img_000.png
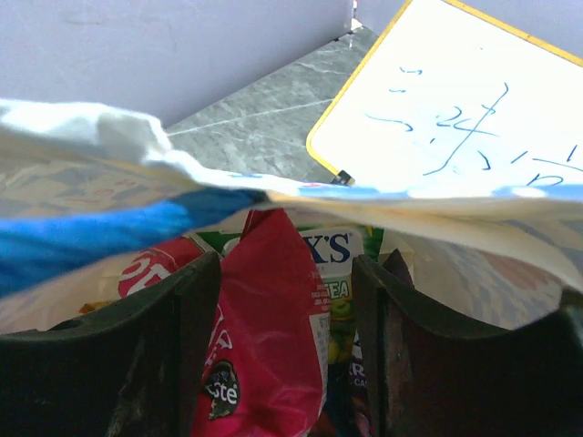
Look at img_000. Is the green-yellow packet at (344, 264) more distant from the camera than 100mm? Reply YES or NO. YES
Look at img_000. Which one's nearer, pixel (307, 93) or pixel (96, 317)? pixel (96, 317)
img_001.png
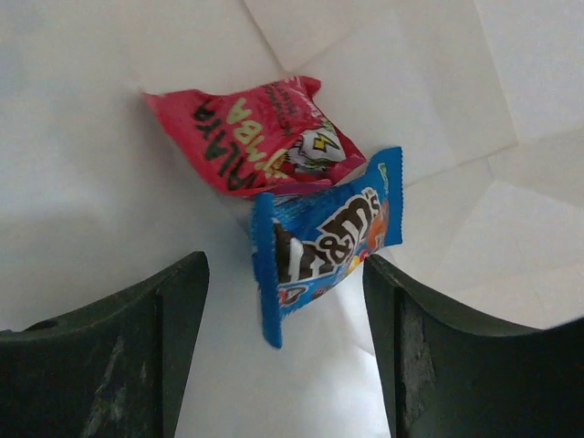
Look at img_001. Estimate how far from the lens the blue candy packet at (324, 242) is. 157mm
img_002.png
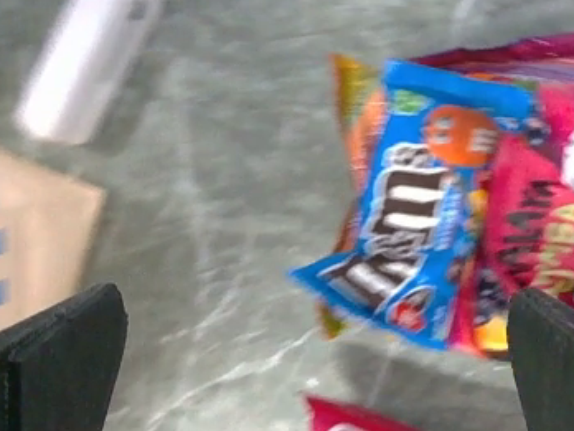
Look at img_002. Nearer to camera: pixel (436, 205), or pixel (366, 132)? pixel (436, 205)
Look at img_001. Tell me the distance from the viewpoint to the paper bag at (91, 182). 129mm
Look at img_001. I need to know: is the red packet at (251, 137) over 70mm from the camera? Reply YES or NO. YES
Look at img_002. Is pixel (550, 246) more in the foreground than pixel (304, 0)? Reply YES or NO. YES
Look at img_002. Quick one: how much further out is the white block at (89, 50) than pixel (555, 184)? 108mm
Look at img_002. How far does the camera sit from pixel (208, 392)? 387mm
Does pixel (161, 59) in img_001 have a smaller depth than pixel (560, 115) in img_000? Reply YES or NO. YES
